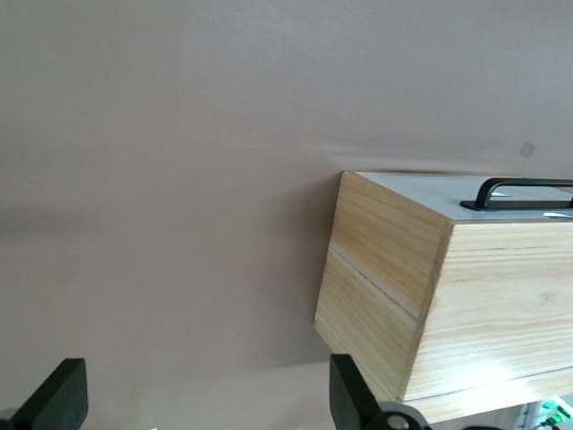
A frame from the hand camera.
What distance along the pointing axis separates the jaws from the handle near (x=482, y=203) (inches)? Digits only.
11.3

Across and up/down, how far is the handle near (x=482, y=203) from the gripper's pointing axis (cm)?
27.7 right / 4.2 up

